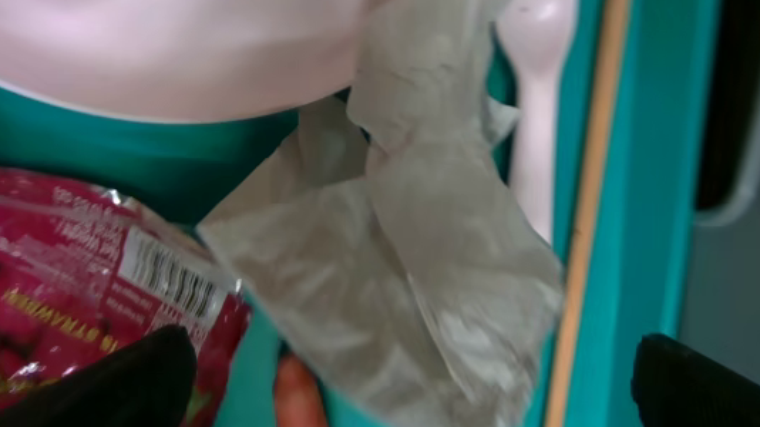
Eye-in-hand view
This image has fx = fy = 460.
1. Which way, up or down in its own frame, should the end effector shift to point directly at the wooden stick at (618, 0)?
The gripper should go up.
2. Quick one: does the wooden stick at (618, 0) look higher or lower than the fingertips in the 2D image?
The wooden stick at (618, 0) is higher in the 2D image.
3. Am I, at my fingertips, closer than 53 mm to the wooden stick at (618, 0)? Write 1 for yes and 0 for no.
0
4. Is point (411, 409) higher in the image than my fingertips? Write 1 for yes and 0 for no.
0.
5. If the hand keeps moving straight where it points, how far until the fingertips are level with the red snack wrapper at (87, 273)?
Looks like 3.8 cm.
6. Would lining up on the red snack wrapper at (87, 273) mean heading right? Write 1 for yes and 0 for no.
0
